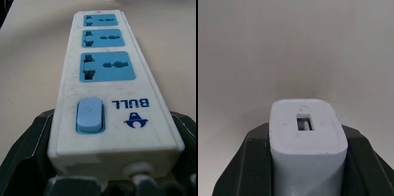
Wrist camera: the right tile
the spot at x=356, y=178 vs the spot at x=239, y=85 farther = the spot at x=239, y=85
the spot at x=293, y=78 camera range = 111 millimeters
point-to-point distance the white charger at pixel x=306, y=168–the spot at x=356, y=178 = 13 millimeters
